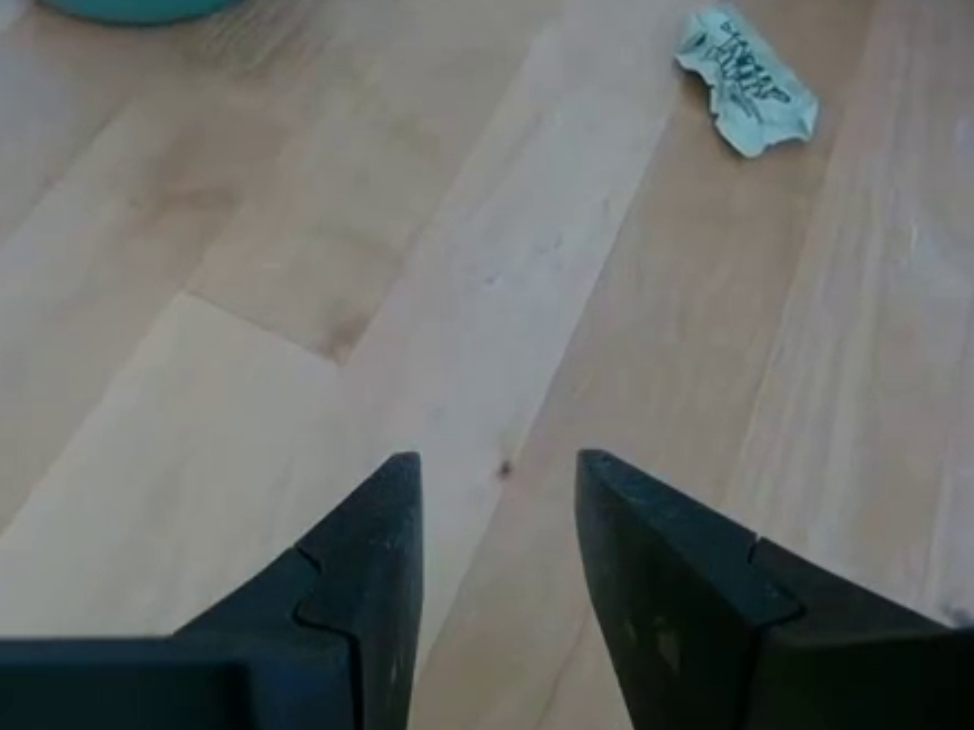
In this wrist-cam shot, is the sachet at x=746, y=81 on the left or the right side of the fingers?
Looks like right.
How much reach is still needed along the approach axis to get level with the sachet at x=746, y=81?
135 mm more.
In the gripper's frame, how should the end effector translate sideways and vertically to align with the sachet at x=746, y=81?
Go 86 mm right and 57 mm up.
